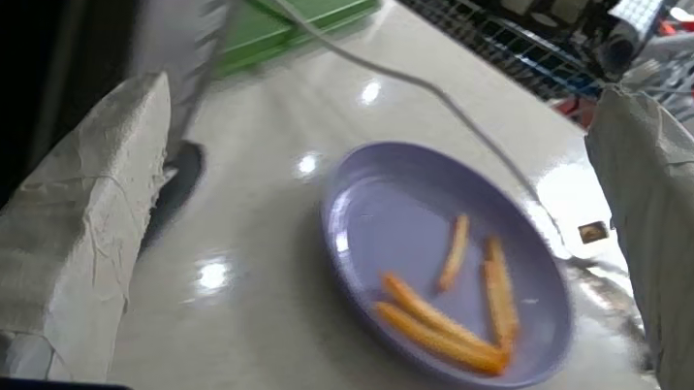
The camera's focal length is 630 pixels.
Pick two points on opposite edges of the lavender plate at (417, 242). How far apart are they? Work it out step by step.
Actual size ≈ 19.5 cm
Endpoints: (336, 169), (557, 369)
Size in pixels = √((557 - 336)² + (369 - 169)²) = 298 px
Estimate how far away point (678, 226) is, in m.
0.10
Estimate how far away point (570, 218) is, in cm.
56.1
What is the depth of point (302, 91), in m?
0.54
